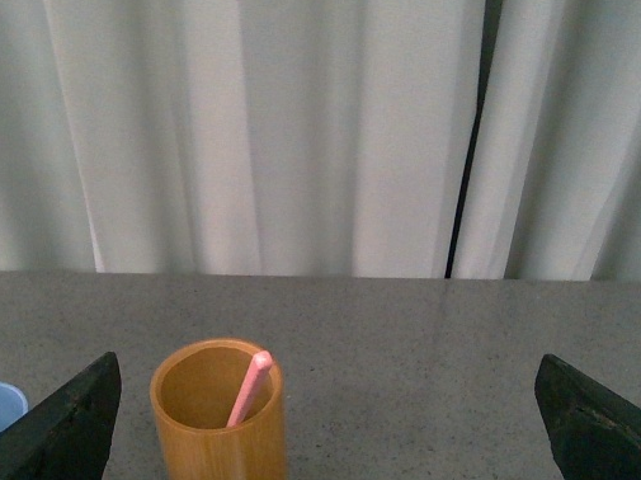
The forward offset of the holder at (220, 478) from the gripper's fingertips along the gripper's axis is 0.11 m.
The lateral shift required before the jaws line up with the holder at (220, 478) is 0.04 m to the left.
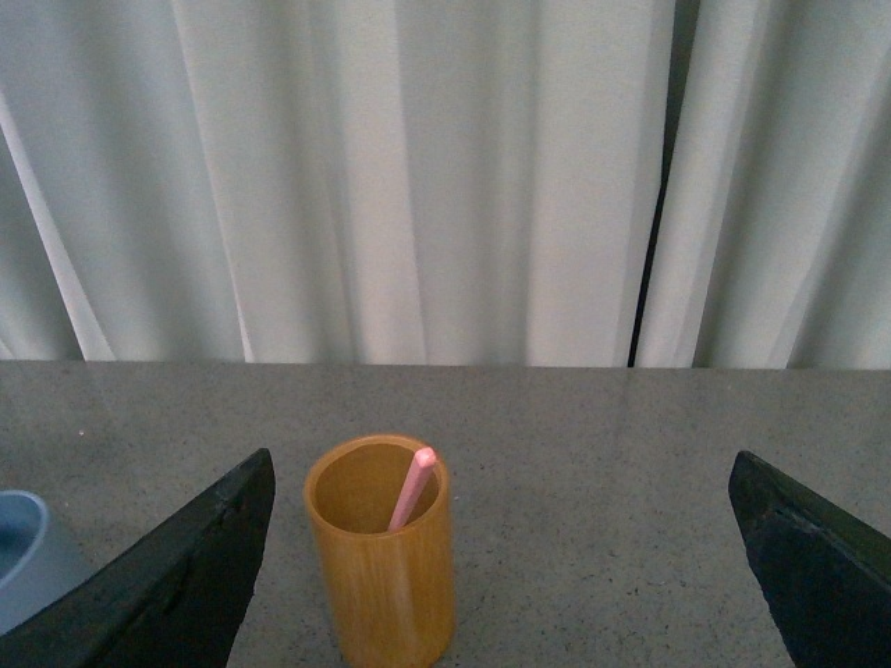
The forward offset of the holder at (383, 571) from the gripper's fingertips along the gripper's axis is 0.11 m.
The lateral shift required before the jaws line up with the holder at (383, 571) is 0.04 m to the left.
